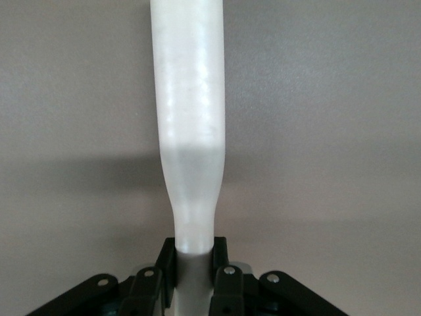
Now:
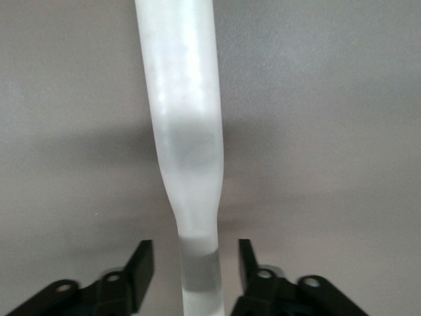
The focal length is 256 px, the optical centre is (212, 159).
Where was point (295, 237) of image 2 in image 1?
[336, 159]
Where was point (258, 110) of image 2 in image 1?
[315, 20]
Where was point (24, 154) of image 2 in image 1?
[73, 40]
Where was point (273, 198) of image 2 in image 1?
[319, 113]
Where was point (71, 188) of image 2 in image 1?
[116, 82]
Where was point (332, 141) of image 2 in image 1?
[382, 59]
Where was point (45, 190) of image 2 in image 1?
[88, 81]
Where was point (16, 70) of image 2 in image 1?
out of view
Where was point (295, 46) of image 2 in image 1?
out of view
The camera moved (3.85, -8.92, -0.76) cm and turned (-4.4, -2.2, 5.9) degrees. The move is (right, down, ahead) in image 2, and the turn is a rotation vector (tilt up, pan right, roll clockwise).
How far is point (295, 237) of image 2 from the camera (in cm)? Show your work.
In image 1: (336, 159)
Lens distortion: small
With the camera's turn undone = (336, 159) rotated by (4.4, 2.2, -5.9) degrees = (347, 126)
Disparity in y = 126 - 237 = -111 px
Pixels from centre = 126 - 159 = -33 px
Depth = (focal length * move down - pixels from centre * move ahead) / disparity = (256 * (-8.92) - (-33) * (-0.76)) / (-111) = (-2283.52 - 25.08) / (-111) = -2308.6 / (-111) = 20.8 cm
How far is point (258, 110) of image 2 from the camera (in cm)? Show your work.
In image 1: (315, 20)
Lens distortion: small
With the camera's turn undone = (315, 20) rotated by (4.4, 2.2, -5.9) degrees = (315, -20)
Disparity in y = -20 - 110 = -130 px
Pixels from centre = -20 - 159 = -179 px
Depth = (focal length * move down - pixels from centre * move ahead) / disparity = (256 * (-8.92) - (-179) * (-0.76)) / (-130) = (-2283.52 - 136.04) / (-130) = -2419.56 / (-130) = 18.6 cm
